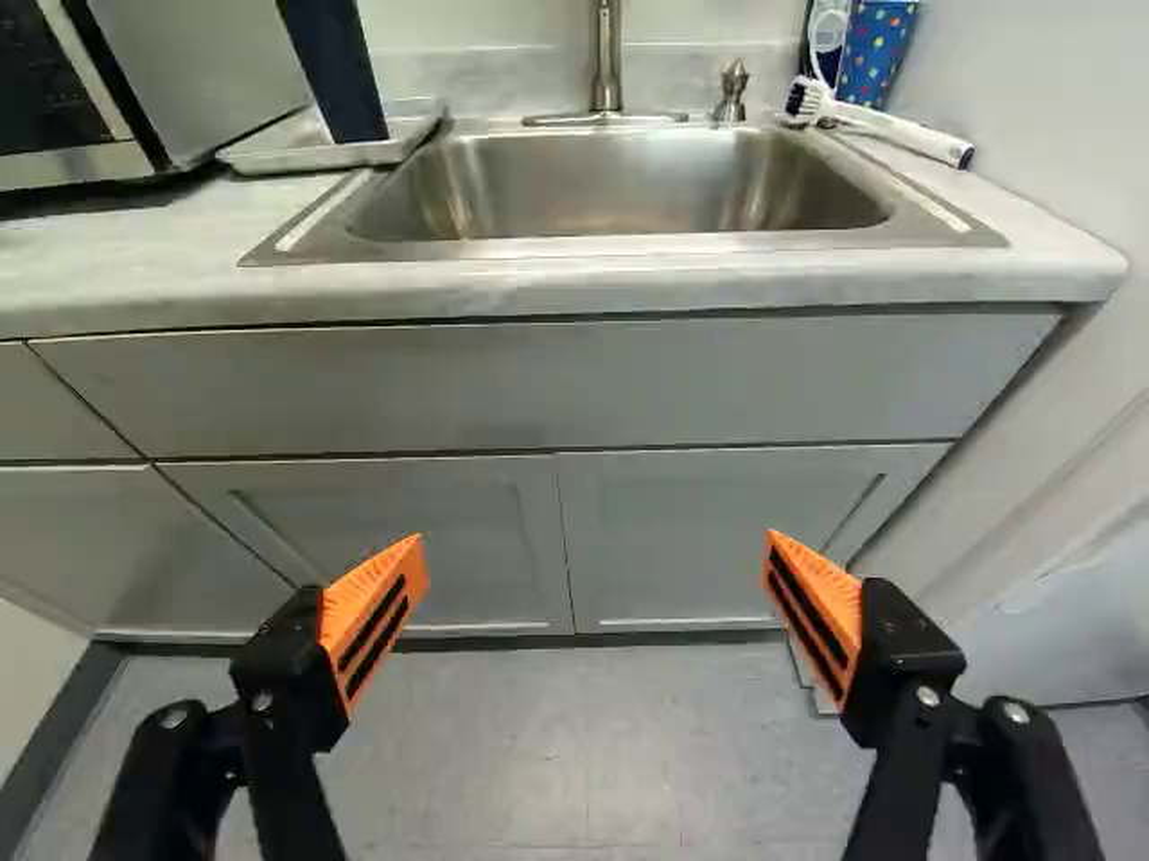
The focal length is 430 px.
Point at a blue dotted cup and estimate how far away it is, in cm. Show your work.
Position in the image: (880, 34)
Edge pixels: (846, 42), (903, 56)
Apparent span = sqrt((903 - 846)**2 + (56 - 42)**2) = 59 px
Actual span ~ 7.9 cm
Depth = focal length * actual span / apparent span = 430 * 7.9 / 59 = 57.6 cm
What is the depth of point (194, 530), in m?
0.590
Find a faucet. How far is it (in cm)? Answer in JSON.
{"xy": [604, 112], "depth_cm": 64.3}
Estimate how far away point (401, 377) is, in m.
0.396
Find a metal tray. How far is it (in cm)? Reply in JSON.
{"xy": [273, 156], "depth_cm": 49.6}
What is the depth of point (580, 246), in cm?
35.3
